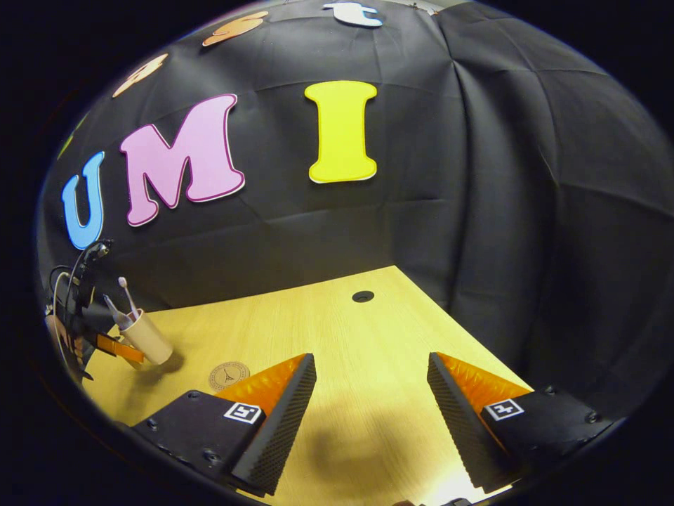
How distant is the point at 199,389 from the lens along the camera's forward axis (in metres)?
0.262

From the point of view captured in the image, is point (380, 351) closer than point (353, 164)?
Yes

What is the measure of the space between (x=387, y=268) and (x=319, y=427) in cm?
51.4

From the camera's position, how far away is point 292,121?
443mm

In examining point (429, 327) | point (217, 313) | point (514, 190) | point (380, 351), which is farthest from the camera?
point (217, 313)

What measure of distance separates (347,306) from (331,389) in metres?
0.237

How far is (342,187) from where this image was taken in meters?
0.531

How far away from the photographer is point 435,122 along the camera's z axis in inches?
19.02

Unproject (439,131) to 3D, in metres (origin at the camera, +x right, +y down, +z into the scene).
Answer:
(0.269, -0.385, 0.493)

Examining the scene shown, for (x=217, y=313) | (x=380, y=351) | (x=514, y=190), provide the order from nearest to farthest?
(x=380, y=351)
(x=514, y=190)
(x=217, y=313)

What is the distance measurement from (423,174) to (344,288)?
1.312ft

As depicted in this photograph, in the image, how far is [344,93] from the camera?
1.383 feet

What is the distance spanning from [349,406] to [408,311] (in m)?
0.253

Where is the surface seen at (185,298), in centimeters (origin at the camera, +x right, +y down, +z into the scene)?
(-47.3, 15.1, 57.6)

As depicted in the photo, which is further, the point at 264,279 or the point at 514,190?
the point at 264,279

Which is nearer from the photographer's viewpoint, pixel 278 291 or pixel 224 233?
pixel 224 233

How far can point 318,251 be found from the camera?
0.592 m

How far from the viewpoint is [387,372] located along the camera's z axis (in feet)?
0.918

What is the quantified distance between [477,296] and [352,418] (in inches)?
20.58

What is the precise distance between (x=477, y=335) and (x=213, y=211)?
0.842 m

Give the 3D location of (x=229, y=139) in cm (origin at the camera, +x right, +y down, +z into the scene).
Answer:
(-26.1, -30.0, 42.8)

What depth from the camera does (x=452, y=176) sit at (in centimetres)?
54.0

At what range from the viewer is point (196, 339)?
16.48 inches
